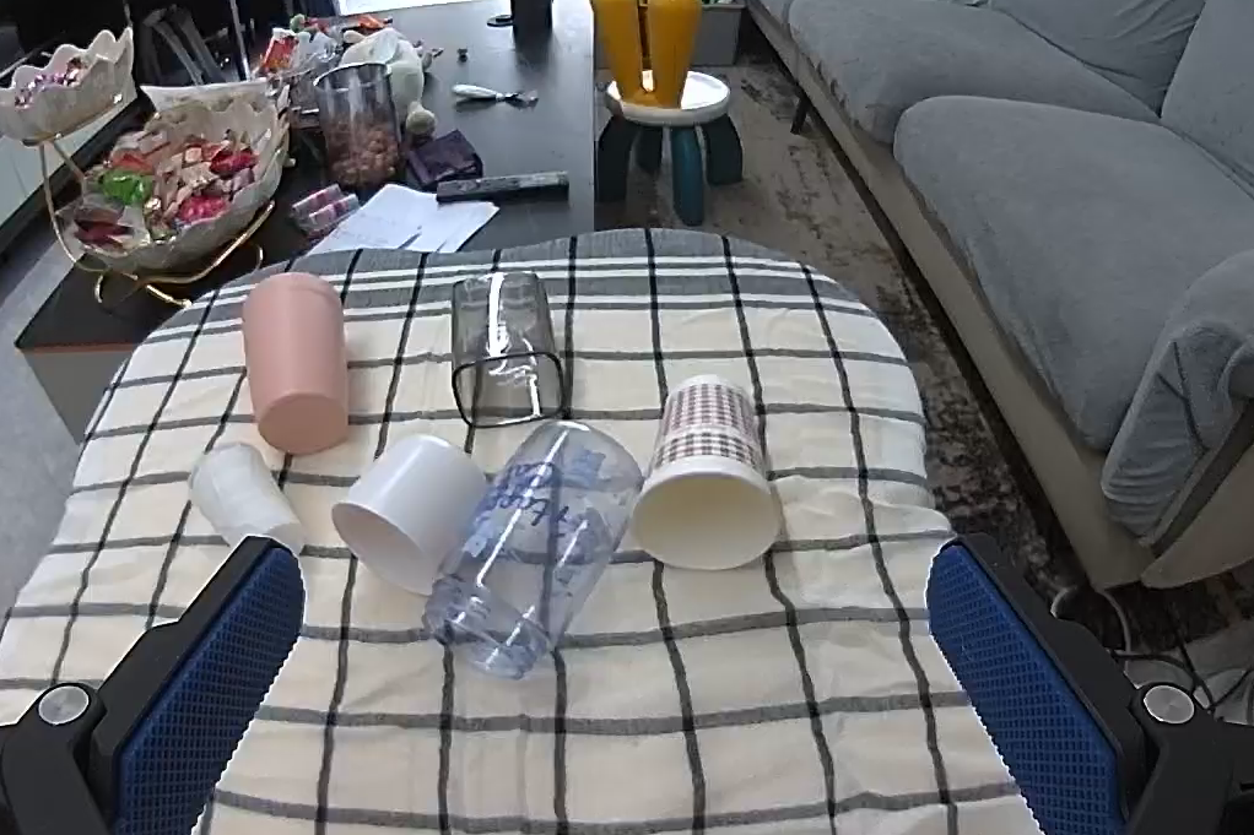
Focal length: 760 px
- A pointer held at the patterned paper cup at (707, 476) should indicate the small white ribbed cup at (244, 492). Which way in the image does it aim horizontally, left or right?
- left
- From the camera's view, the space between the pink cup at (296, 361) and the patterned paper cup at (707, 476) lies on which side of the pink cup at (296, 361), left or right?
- right
